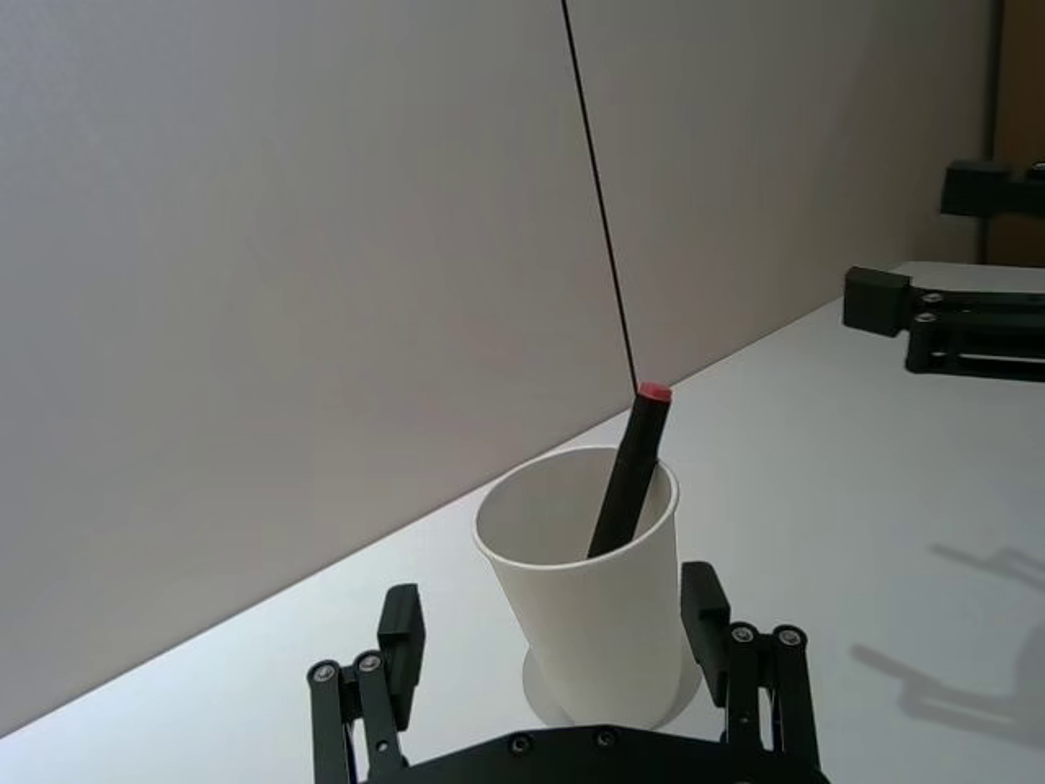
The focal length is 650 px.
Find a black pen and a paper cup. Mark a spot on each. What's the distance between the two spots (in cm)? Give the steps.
Black pen: at (637, 453), depth ≈ 27.7 cm
Paper cup: at (600, 624), depth ≈ 25.2 cm
Gap in the image plane ≈ 6.7 cm
Depth gap = 27.7 − 25.2 = 2.5 cm
Total distance = √(gap in the image plane² + depth gap²) = √(6.7² + 2.5²) = 7.2 cm
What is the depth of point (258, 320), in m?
0.405
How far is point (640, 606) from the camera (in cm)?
25.2
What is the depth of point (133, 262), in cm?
36.2
